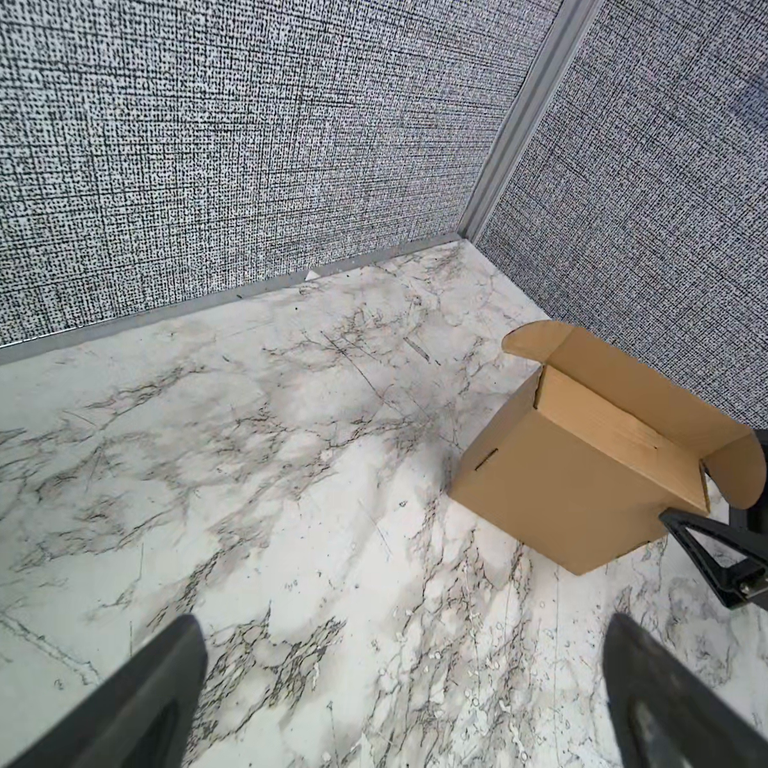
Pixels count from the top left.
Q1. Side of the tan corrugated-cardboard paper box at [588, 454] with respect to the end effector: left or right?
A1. right

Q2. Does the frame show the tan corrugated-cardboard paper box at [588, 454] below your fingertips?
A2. no

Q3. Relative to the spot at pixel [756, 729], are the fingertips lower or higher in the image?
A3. higher

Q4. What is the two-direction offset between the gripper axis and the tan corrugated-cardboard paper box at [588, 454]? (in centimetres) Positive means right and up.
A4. (14.2, -9.4)

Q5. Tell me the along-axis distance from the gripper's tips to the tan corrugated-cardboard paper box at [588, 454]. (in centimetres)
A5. 20.1

